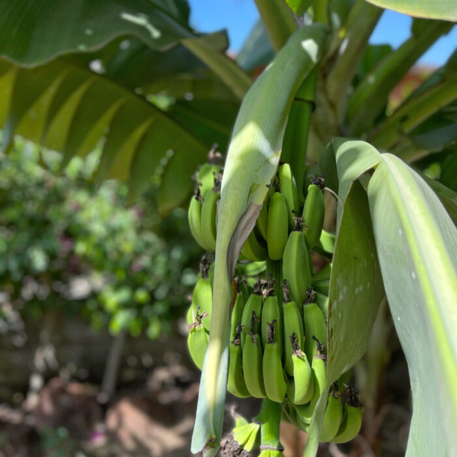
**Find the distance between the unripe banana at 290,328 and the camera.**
approx. 105.0 cm

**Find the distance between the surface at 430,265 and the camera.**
approx. 86.2 cm

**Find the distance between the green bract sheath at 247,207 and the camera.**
approx. 99.8 cm

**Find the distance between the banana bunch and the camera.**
approx. 106.0 cm

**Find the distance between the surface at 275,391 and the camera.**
approx. 105.2 cm

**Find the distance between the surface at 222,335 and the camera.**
approx. 93.7 cm

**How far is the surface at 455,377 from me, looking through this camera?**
approx. 81.7 cm

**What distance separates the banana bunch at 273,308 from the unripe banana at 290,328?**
approx. 3.9 cm

